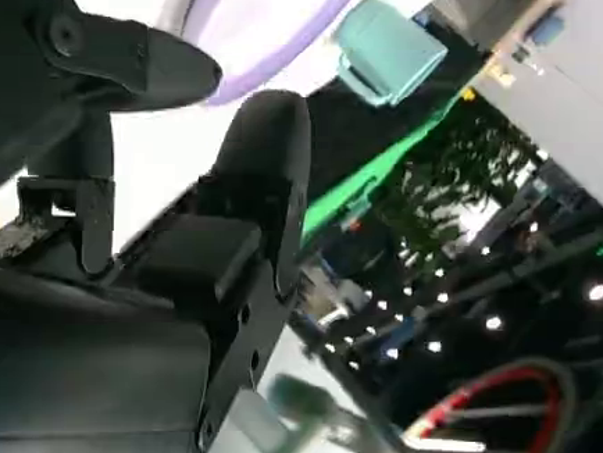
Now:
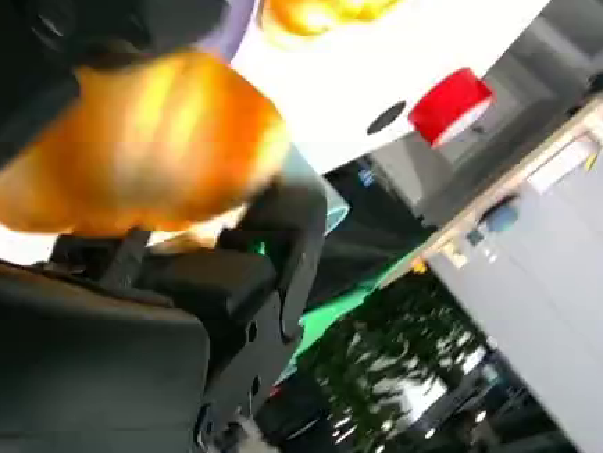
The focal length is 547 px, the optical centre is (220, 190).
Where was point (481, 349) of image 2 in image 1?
[531, 163]
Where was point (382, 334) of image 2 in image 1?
[432, 166]
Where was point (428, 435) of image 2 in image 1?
[484, 252]
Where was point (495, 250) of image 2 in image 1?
[542, 64]
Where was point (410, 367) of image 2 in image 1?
[463, 191]
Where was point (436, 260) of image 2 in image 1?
[484, 84]
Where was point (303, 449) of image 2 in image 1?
[373, 279]
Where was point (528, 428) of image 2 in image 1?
[582, 229]
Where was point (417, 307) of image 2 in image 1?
[463, 135]
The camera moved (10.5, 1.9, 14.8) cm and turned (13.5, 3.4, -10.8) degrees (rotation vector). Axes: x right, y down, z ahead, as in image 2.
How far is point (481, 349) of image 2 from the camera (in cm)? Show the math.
Same point in image 1: (531, 163)
Lens distortion: small
With the camera's turn undone = (531, 163) rotated by (-13.5, -3.4, 10.8) degrees = (485, 347)
Parallax in x = 485 - 481 = 4 px, too small to triangulate
Depth ~ 405.4 cm
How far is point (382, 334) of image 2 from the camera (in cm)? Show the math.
Same point in image 1: (432, 166)
Lens distortion: small
With the camera's turn undone = (432, 166) rotated by (-13.5, -3.4, 10.8) degrees = (389, 332)
Parallax in x = 389 - 382 = 7 px, too small to triangulate
Depth ~ 399.9 cm
